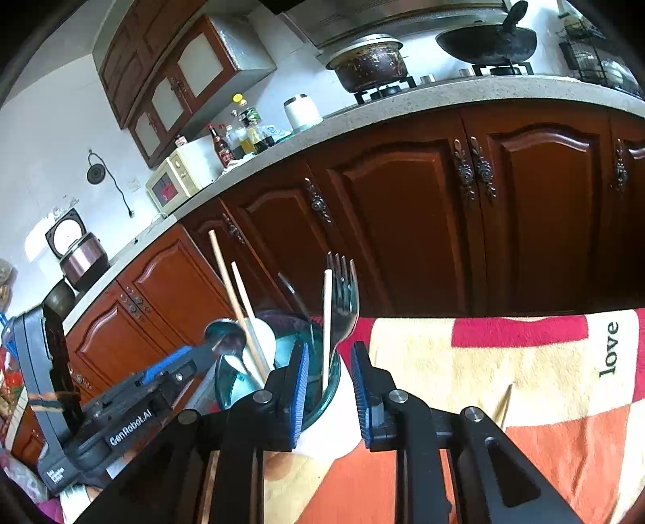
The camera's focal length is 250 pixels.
[request] Could you work out the distance between the spot at pixel (x=478, y=161) and the spot at pixel (x=203, y=124)? Use cm. Tell me briefly.
[reply] Roughly 147 cm.
[request] does the spot at pixel (x=264, y=380) sit further than 52 cm away from the lens
[reply] No.
[request] Which is nearer in depth, the spot at pixel (x=218, y=389) or the spot at pixel (x=175, y=137)? Tell me briefly.
[reply] The spot at pixel (x=218, y=389) is closer to the camera.
[request] Can you measure the spot at pixel (x=264, y=380) to the spot at pixel (x=506, y=119)? Use cm. Tell me briefly.
[reply] Estimated: 61 cm.
[request] the spot at pixel (x=478, y=161) further than 20 cm from cam
[reply] Yes.
